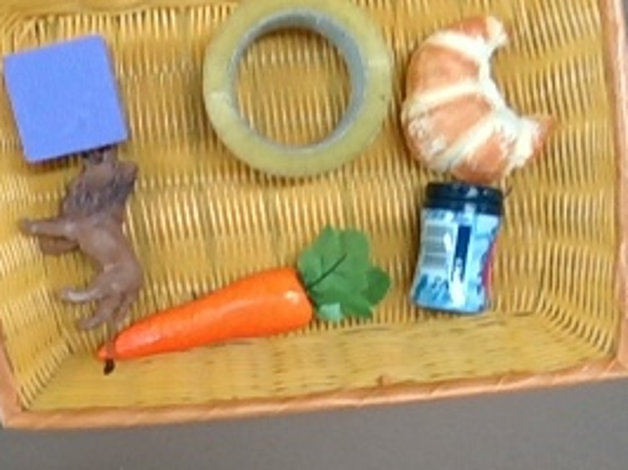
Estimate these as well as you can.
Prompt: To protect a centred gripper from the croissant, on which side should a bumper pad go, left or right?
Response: right

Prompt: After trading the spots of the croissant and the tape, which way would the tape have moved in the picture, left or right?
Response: right

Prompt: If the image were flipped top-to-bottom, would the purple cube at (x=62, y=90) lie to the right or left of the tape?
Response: left

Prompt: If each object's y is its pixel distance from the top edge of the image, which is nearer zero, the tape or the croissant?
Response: the tape

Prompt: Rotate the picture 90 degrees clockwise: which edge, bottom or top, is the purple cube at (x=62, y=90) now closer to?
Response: top

